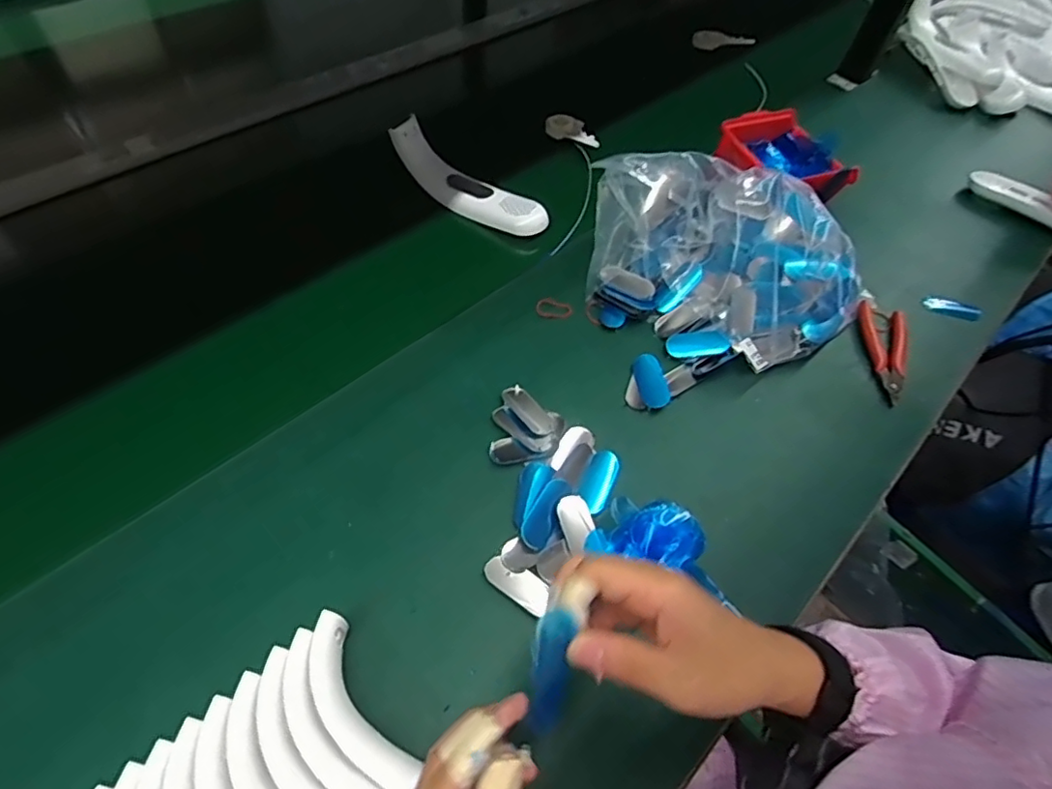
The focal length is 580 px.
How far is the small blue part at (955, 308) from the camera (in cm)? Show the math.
Edges: (922, 301), (981, 315)
Actual size ≈ 6.9 cm
Apparent size = √((981 - 922)² + (315 - 301)²) = 61 px
Depth = focal length × actual size / apparent size = 580 × 6.9 / 61 = 65.6 cm
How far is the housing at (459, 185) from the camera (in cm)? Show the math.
Edges: (389, 130), (538, 234)
Actual size ≈ 20.8 cm
Apparent size = √((538 - 389)² + (234 - 130)²) = 182 px
Depth = focal length × actual size / apparent size = 580 × 20.8 / 182 = 66.3 cm
